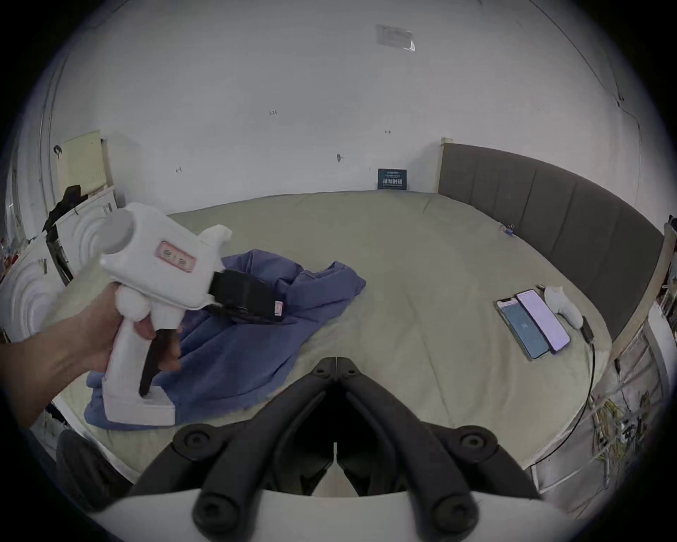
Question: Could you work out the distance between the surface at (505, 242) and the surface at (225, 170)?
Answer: 52.0 inches

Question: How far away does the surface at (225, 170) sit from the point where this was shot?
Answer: 36.2 inches

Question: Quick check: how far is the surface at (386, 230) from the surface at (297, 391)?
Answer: 21.0 inches

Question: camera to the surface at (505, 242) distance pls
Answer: 18.5 inches

